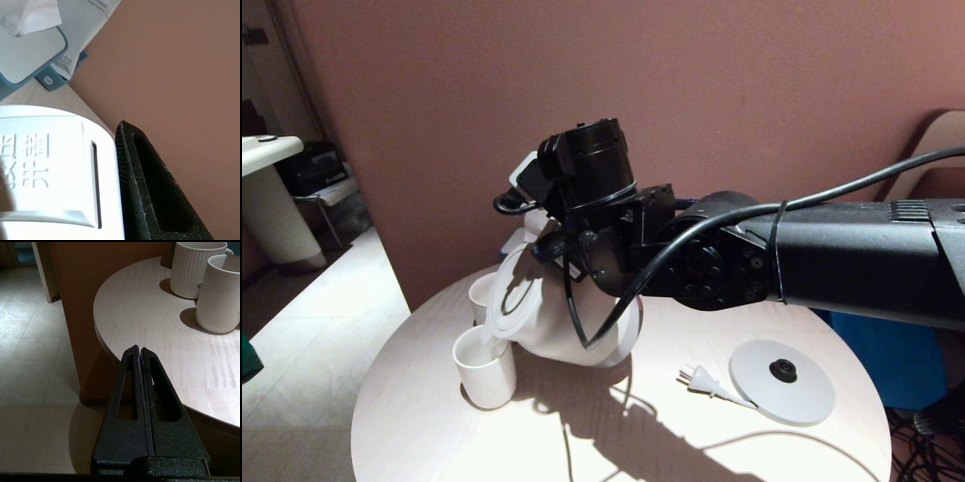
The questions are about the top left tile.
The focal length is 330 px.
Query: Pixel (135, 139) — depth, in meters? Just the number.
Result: 0.103
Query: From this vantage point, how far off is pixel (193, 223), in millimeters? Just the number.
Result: 83
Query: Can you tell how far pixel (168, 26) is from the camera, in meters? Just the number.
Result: 0.428
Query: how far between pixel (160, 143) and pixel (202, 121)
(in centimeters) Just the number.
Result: 8.1
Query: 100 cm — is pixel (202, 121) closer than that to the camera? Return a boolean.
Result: True
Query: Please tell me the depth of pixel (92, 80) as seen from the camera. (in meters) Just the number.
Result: 0.506
